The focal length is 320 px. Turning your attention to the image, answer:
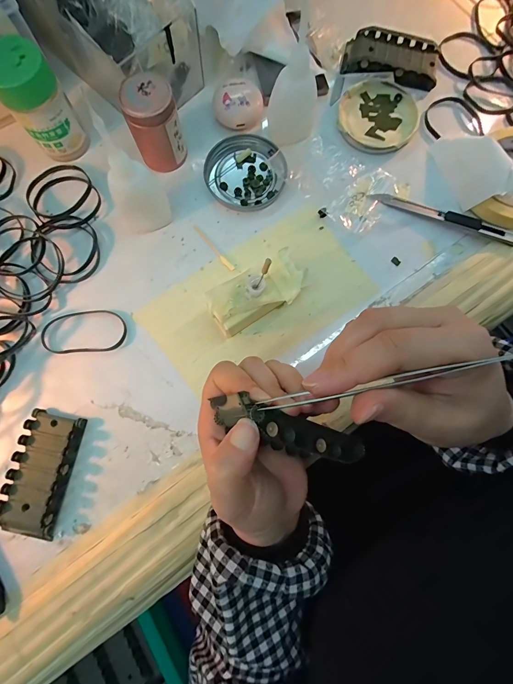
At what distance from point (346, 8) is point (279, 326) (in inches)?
14.61

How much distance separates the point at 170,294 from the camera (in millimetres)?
298

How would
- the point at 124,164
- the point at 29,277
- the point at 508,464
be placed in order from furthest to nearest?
the point at 29,277, the point at 124,164, the point at 508,464

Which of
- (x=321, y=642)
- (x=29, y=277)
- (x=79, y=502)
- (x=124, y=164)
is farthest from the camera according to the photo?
(x=321, y=642)

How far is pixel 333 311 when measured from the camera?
0.976ft

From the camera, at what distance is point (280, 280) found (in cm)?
26.5

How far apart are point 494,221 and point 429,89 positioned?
0.531ft

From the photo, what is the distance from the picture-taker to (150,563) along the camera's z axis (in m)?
0.25

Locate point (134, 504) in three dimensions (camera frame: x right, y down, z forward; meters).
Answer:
(-0.101, 0.134, 0.264)

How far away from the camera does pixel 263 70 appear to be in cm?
33.1

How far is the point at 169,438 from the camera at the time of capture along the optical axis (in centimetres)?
27.4

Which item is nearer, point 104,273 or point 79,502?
point 79,502

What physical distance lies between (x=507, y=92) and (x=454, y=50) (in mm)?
72

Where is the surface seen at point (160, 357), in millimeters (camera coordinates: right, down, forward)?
(-86, 14, 285)

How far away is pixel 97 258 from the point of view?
303 mm

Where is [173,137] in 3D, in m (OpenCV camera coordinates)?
(-0.075, -0.184, 0.288)

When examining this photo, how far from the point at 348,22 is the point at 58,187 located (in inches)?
14.09

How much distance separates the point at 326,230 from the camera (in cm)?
30.8

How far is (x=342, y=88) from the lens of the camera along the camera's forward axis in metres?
0.34

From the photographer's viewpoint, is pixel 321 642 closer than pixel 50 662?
No

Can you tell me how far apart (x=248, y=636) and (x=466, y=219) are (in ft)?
1.26

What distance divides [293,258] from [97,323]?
7.54 inches

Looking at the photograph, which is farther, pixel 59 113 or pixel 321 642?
pixel 321 642
